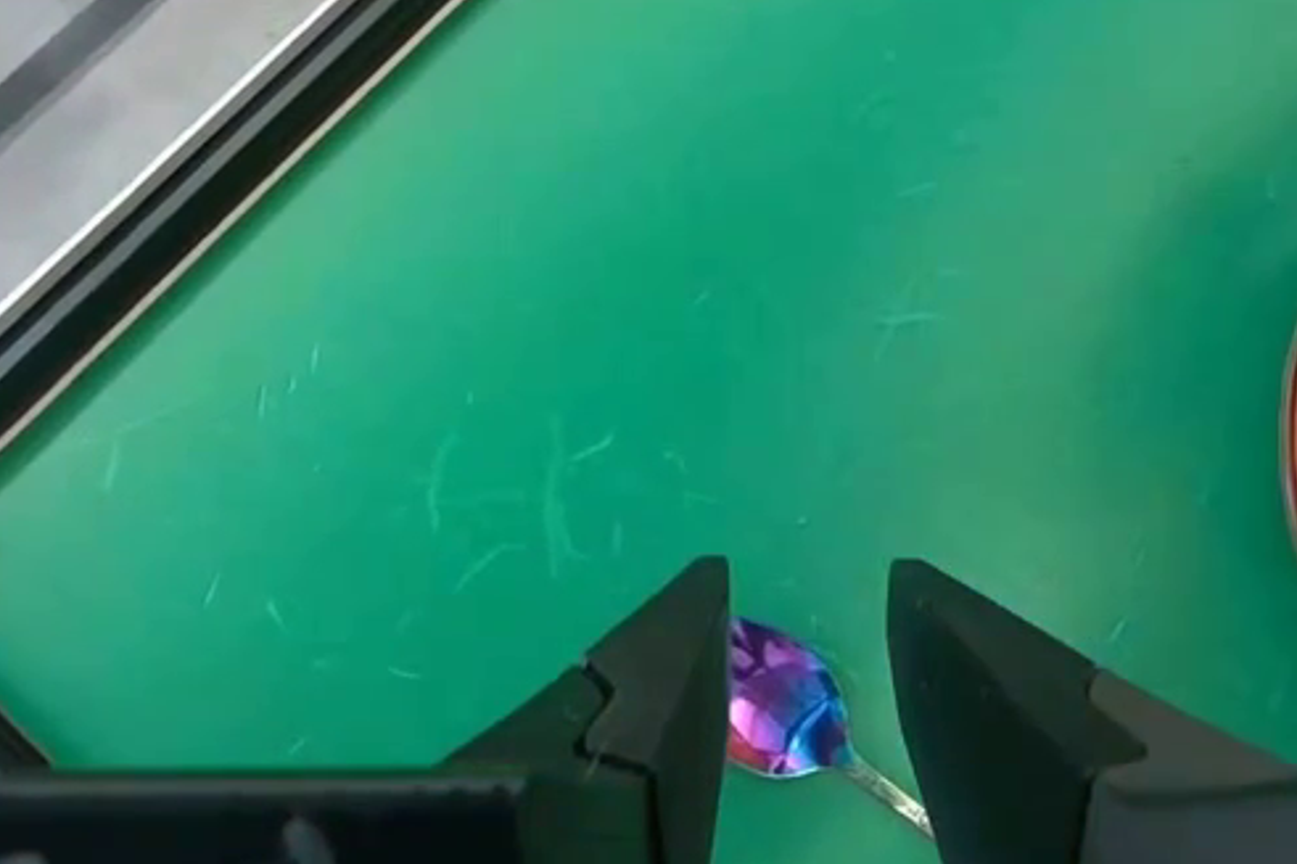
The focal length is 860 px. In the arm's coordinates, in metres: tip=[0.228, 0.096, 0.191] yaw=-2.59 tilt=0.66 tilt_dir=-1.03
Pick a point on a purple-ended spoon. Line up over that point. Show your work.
Purple-ended spoon: at (788, 738)
Spot straight below the gripper: (764, 665)
Error right in the image ≈ 0.007 m
Error up in the image ≈ -0.022 m
Image right, in the arm's axes = (cos(yaw), sin(yaw)) = (cos(-2.59), sin(-2.59)) = (-0.852, -0.524)
Image up, in the arm's axes = (-sin(yaw), cos(yaw)) = (0.524, -0.852)
Move = error right × image right + error up × image up = 0.007 × (-0.852, -0.524) + (-0.022) × (0.524, -0.852) = (-0.017, 0.015) m
Target = tip + move = (0.228, 0.096) + (-0.017, 0.015) = (0.211, 0.111) m
Length of the move = √((-0.017)² + 0.015²) = 0.023 m
Lined up already (within 0.02 m)? 0.023 ≥ 0.02, so no
